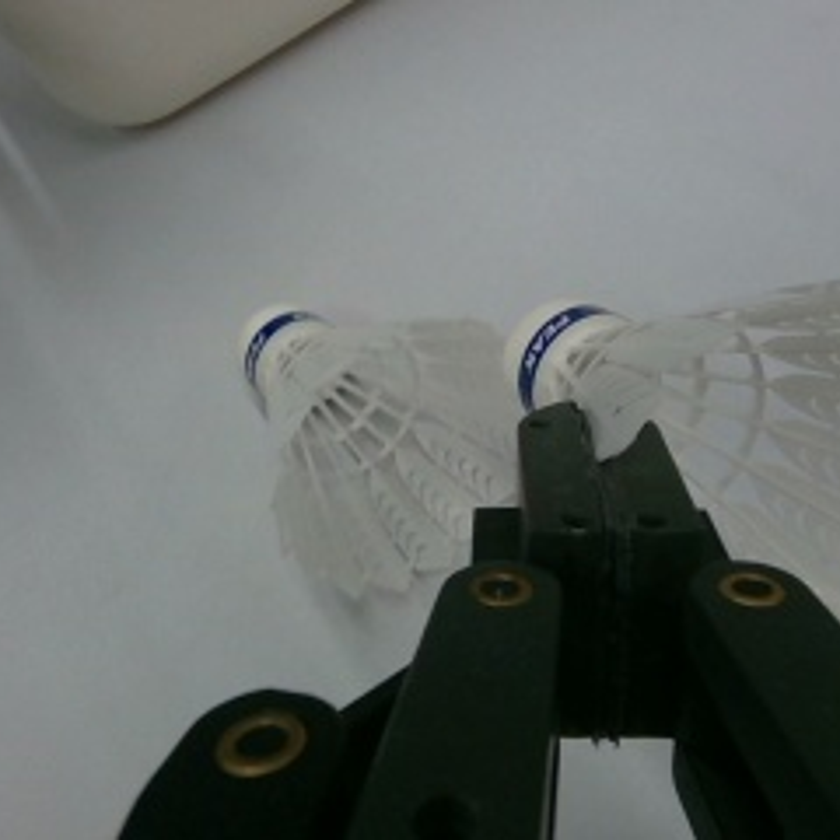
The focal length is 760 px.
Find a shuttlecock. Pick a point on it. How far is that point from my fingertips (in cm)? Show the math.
Where the fingertips would meet: at (576, 463), depth ≈ 11.2 cm
Shuttlecock: at (379, 397), depth ≈ 18.3 cm
Forward = object depth − fingertip depth = 18.3 − 11.2 = 7.1 cm
Right of the fingertips ≈ -4.2 cm
Down from the fingertips ≈ -1.2 cm
Straight-line distance = √(forward² + right² + down²) = √(7.1² + (-4.2)² + (-1.2)²) = 8.3 cm
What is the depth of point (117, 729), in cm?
17.3
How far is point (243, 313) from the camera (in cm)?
22.9
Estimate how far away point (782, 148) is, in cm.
22.4
